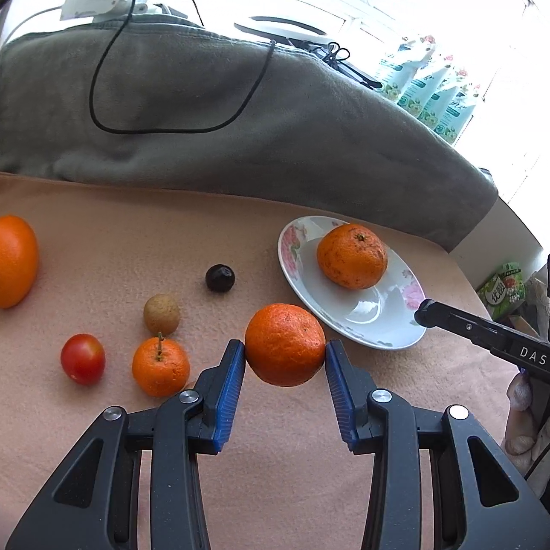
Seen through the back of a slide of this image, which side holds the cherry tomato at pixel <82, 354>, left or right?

right

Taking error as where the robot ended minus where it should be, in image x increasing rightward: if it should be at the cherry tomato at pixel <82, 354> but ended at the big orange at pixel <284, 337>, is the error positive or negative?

positive

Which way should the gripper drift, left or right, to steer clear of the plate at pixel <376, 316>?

left

